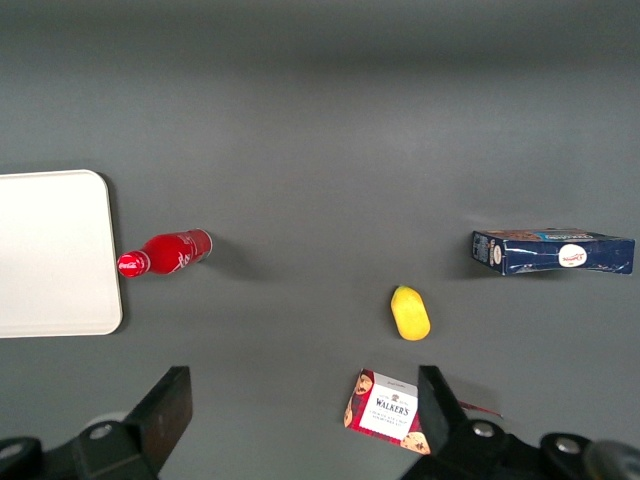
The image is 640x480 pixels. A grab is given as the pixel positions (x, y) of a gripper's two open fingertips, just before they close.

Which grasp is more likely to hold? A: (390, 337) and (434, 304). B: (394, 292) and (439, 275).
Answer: A

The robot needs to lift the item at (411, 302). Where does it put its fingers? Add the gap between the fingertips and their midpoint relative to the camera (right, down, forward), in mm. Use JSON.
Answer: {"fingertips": [[387, 318], [429, 305]], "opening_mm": 66, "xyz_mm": [128, 109, 590]}

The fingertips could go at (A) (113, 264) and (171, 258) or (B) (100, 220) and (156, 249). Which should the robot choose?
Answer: A

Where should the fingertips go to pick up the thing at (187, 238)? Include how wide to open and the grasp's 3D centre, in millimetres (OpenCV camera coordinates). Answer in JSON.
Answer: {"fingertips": [[143, 240], [156, 278]], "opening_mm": 48, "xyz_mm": [-208, 22, 458]}

